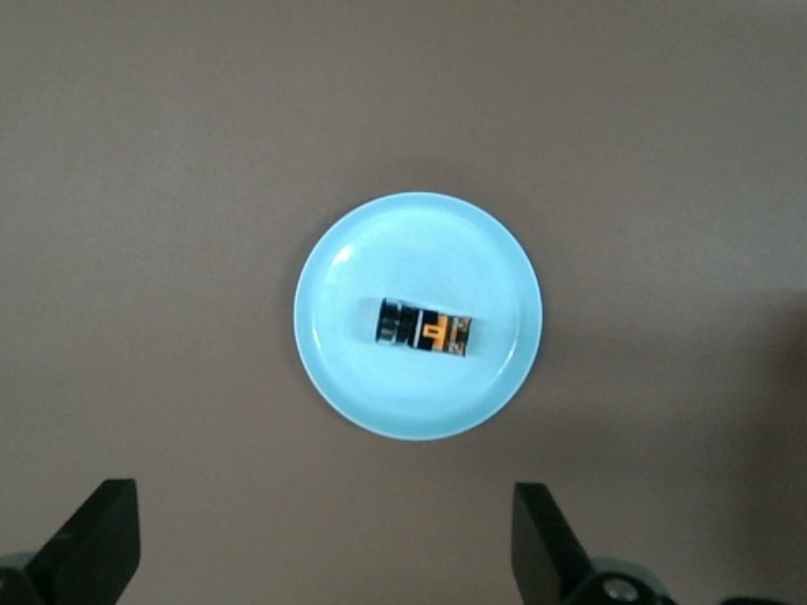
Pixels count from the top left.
The in-plane displacement between the gripper axis and the blue plate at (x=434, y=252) amounts to 0.063 metres right and 0.052 metres up.
The blue plate lies at roughly 0.487 metres from the camera.
